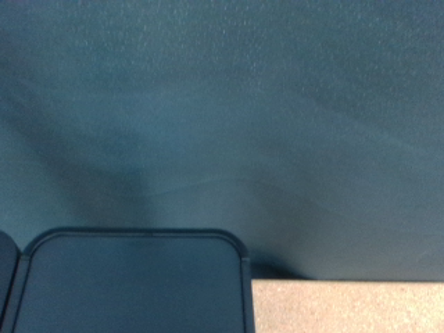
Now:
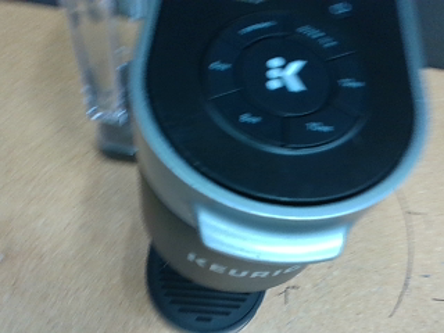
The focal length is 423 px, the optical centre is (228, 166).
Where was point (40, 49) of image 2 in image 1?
out of view
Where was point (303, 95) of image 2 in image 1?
out of view
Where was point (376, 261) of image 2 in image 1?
out of view
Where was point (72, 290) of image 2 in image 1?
out of view
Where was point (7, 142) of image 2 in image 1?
out of view
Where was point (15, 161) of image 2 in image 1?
out of view
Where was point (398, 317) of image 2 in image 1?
out of view
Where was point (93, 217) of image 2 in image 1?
out of view
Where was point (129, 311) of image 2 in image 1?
out of view
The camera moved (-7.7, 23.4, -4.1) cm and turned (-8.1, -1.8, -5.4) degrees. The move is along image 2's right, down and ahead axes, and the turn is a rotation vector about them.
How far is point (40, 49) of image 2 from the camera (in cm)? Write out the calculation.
Match in image 1: out of view, so can't triangulate
Depth ≈ 53.8 cm
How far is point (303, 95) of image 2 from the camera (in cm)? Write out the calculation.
Match in image 1: out of view, so can't triangulate
Depth ≈ 16.7 cm
